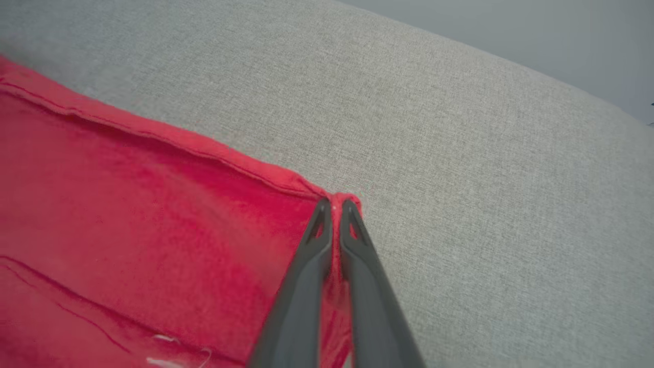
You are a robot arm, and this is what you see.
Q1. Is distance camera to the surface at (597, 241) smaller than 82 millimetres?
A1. no

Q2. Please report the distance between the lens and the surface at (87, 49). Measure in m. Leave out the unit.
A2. 0.209

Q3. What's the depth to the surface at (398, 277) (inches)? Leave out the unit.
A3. 6.4

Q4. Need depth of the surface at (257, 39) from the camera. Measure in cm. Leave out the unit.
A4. 22.7

